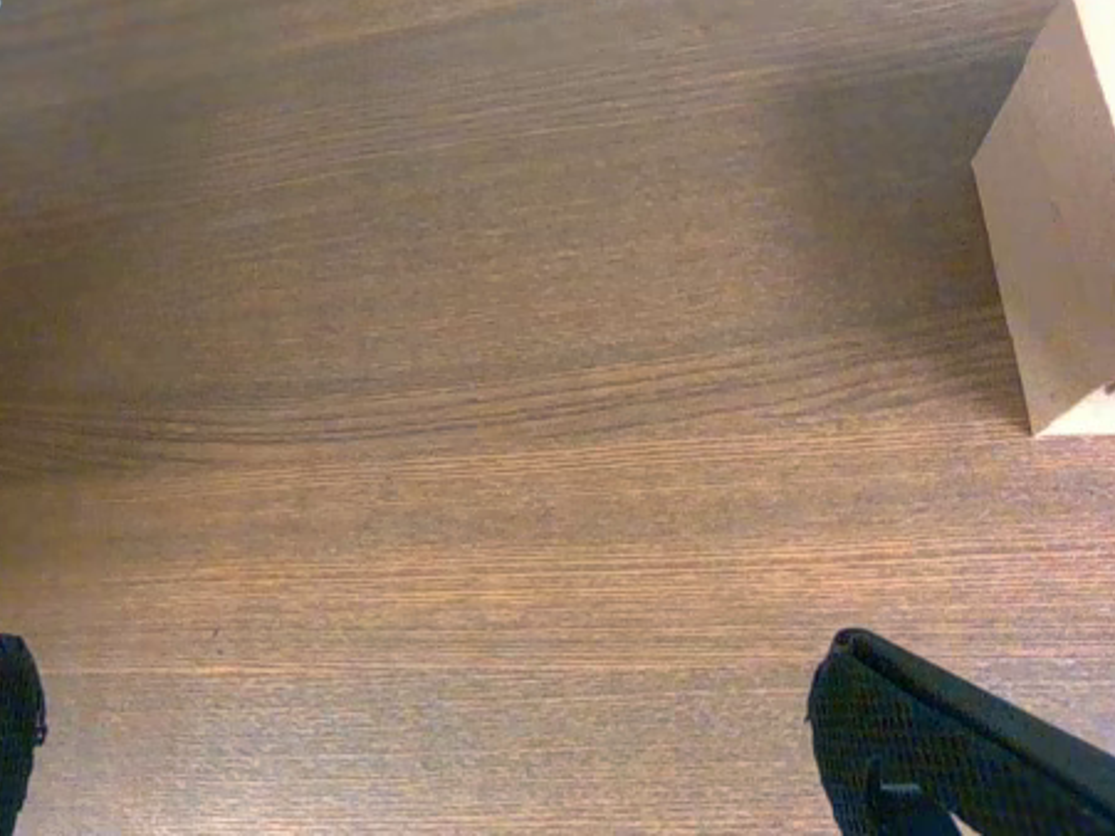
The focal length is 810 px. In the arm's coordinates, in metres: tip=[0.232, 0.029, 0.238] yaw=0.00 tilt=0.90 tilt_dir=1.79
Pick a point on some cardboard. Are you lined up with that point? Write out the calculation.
Cardboard: pixel (1098, 159)
Where the gripper would land if lowered vertically: (605, 727)
Error right in the picture ≈ 0.180 m
Error up in the picture ≈ 0.169 m
Picture right, in the arm's axes = (cos(yaw), sin(yaw)) = (cos(0.00), sin(0.00)) = (1.000, 0.000)
Picture up, in the arm's axes = (-sin(yaw), cos(yaw)) = (0.000, 1.000)
Move = error right × picture right + error up × picture up = 0.180 × (1.000, 0.000) + 0.169 × (0.000, 1.000) = (0.180, 0.169) m
Target = tip + move = (0.232, 0.029) + (0.180, 0.169) = (0.412, 0.198) m
Distance to move = √(0.180² + 0.169²) = 0.247 m
Lined up (within 0.02 m)? 0.247 ≥ 0.02, so no
